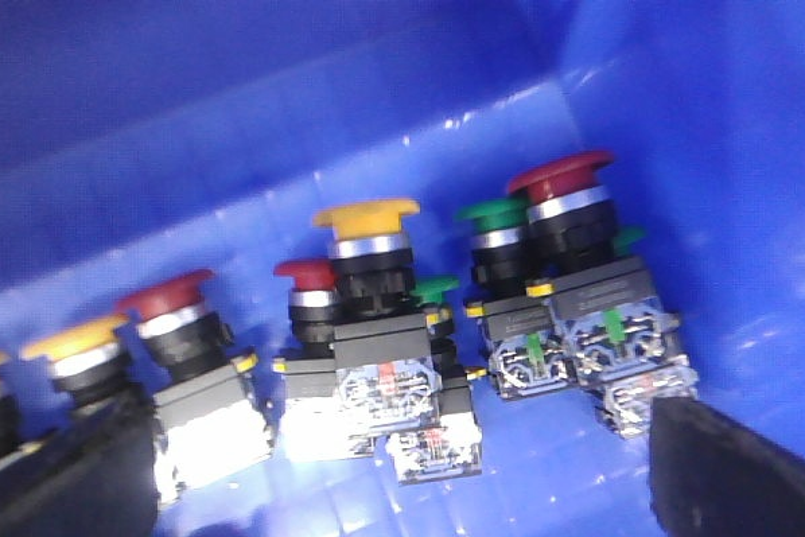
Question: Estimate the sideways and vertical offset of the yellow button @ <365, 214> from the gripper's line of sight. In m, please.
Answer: 0.009m to the left, then 0.022m up

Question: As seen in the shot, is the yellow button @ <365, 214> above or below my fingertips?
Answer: above

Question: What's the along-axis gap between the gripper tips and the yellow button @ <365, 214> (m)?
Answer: 0.112m

